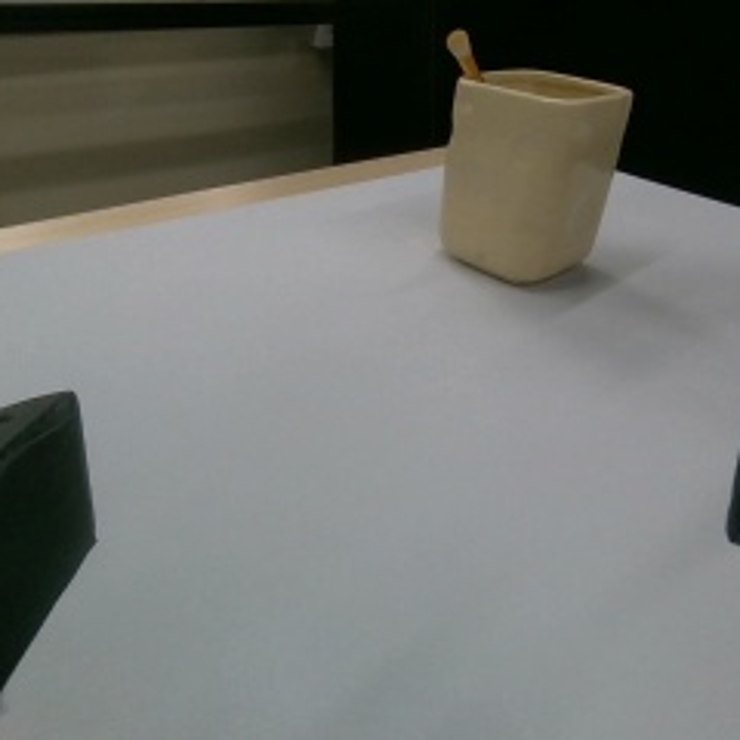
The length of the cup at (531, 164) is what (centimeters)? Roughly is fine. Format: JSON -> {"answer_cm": 14}
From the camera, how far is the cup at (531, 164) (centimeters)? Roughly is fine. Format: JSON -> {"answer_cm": 36}
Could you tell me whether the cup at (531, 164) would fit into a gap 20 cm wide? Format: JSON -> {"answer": true}
